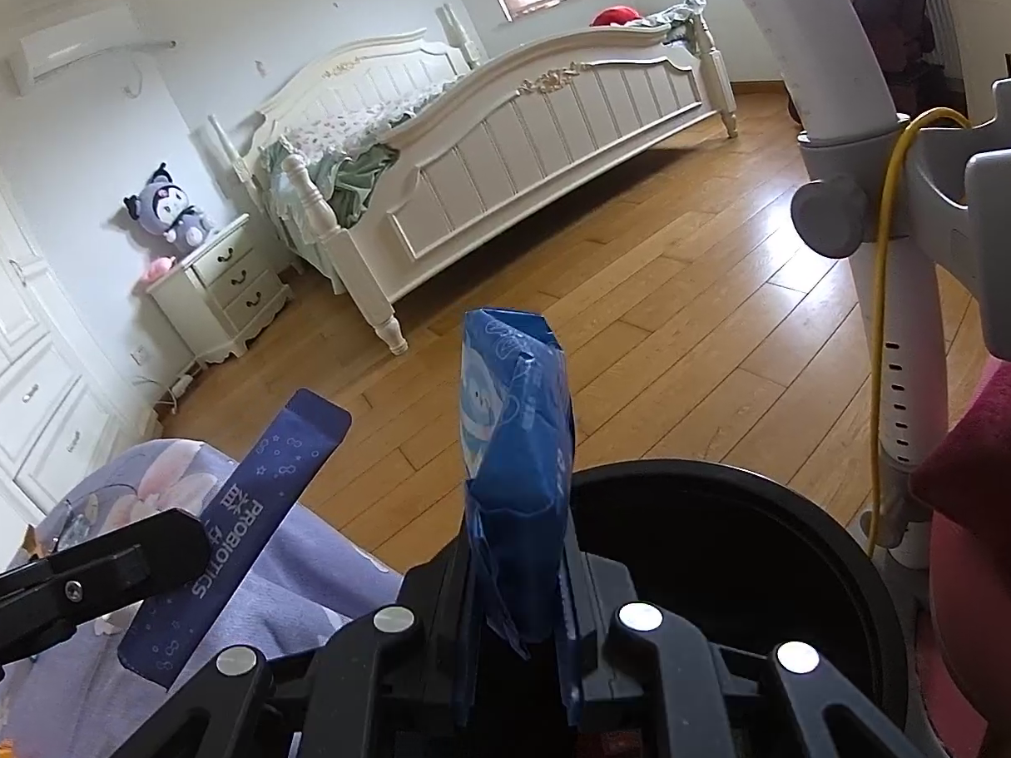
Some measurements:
Euclidean the blue packet at (x=517, y=421)–the black bin at (x=716, y=545) (cm): 24.5
estimated width of the blue packet at (x=517, y=421) (cm): 1.8
proximity winner the blue packet at (x=517, y=421) vs the black bin at (x=716, y=545): blue packet
the blue packet at (x=517, y=421) estimated length (cm): 7.3
